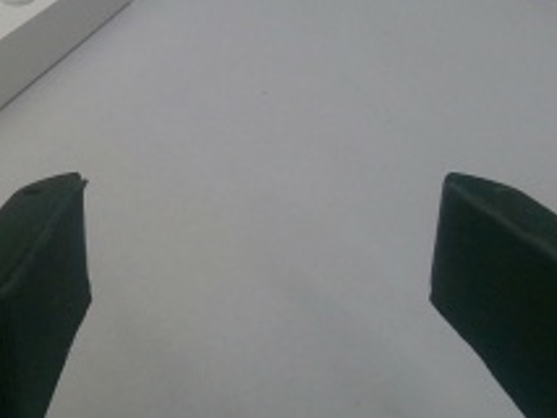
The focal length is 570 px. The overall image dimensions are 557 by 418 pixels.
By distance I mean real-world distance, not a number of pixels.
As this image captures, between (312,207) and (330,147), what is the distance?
0.04 meters

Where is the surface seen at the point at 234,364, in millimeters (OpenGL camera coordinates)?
(-14, -48, -178)

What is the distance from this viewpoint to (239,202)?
22.5cm

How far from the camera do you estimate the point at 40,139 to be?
0.23 meters

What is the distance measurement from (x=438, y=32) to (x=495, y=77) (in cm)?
4.7

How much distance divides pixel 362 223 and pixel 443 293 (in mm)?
130

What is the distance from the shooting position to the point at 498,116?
302mm

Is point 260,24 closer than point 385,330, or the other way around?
point 385,330

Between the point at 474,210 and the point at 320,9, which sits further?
the point at 320,9

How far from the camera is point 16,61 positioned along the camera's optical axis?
23.4 centimetres

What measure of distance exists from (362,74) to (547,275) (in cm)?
24.1

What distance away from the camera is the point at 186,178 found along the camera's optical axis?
229 mm

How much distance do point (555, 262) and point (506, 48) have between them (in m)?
0.31

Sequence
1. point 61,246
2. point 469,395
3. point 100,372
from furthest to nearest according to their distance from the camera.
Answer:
point 469,395, point 100,372, point 61,246

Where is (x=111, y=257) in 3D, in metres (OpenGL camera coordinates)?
(-0.059, -0.017, -0.195)

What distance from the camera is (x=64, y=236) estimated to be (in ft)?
0.27

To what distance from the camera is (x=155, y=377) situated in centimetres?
16.9

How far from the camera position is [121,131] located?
0.24m

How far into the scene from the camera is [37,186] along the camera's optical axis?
8.9 cm

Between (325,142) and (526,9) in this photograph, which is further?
(526,9)

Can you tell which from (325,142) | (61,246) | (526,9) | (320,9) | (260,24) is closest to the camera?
(61,246)

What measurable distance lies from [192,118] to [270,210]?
62 mm

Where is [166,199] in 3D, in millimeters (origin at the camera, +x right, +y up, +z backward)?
(-44, 4, -219)
